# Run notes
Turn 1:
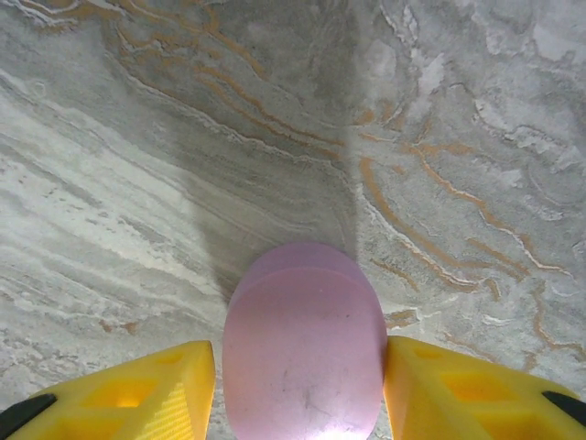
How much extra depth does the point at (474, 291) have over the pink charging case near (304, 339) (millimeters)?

That's about 27 mm.

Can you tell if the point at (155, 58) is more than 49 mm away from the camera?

Yep

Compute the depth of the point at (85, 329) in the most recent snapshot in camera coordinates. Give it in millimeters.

It's roughly 112 mm from the lens.

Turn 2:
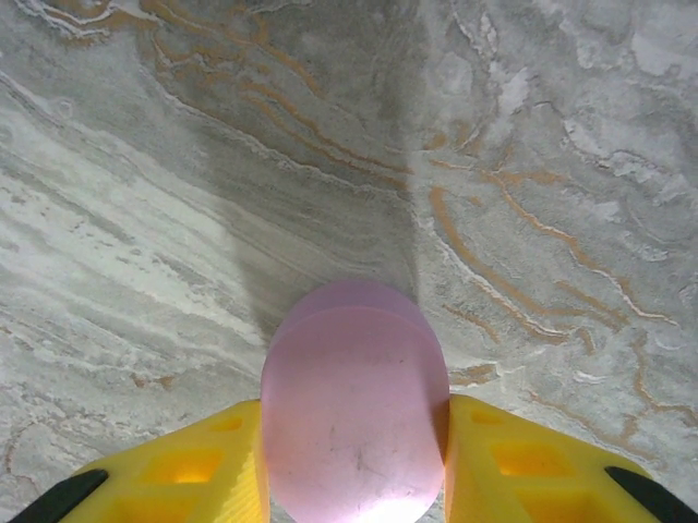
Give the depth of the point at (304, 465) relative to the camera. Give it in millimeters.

Somewhere near 85 mm.

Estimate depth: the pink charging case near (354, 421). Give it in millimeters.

I'd estimate 84 mm.

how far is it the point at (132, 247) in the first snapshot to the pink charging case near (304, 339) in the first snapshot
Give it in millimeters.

Roughly 58 mm.

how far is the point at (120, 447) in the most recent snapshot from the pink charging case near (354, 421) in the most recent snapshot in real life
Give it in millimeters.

It's about 80 mm.

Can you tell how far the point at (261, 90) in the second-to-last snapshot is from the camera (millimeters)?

92 mm or so.

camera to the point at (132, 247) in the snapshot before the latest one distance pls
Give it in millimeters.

The point at (132, 247) in the snapshot before the latest one sits about 104 mm away.

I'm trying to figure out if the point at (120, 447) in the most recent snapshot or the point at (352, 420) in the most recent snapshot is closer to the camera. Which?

the point at (352, 420) in the most recent snapshot

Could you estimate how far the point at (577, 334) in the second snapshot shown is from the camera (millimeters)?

About 110 mm.

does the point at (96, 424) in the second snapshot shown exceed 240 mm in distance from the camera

Nope

